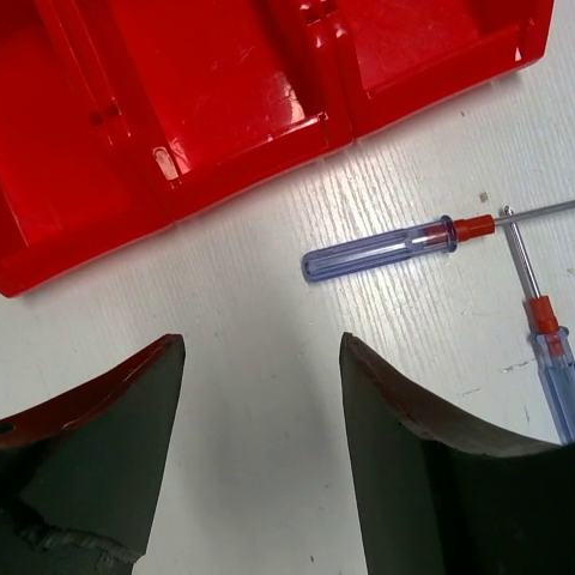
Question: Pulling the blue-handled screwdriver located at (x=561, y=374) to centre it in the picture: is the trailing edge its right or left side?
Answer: right

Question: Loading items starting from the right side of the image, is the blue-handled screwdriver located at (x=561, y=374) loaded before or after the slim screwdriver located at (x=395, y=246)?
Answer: before

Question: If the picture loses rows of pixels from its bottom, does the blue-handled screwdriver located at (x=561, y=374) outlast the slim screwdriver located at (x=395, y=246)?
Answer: no

